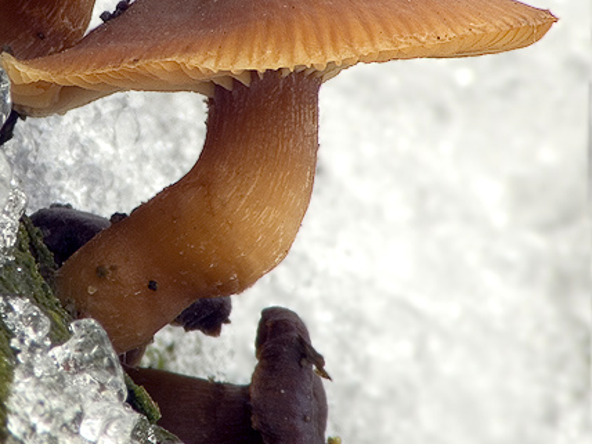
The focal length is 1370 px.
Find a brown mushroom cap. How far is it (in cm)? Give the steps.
Pixel: (275, 25)
Endpoints: (2, 62), (549, 13)
Size in the image = √((549 - 2)² + (62 - 13)²) = 549 px
Real size ≈ 4.2 cm
Distance from the camera = focal length · real size / size in the image = 1370 · 4.2 / 549 = 10.5 cm
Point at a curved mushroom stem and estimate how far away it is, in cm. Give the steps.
Pixel: (206, 216)
Endpoints: (101, 324), (317, 78)
Size in the image = √((317 - 101)² + (324 - 78)²) = 327 px
Real size ≈ 2.8 cm
Distance from the camera = focal length · real size / size in the image = 1370 · 2.8 / 327 = 11.7 cm
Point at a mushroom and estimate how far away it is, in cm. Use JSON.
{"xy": [249, 108], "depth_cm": 11.6}
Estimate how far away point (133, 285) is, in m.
0.116
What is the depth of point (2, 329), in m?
0.099
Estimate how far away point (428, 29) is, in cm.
10.0
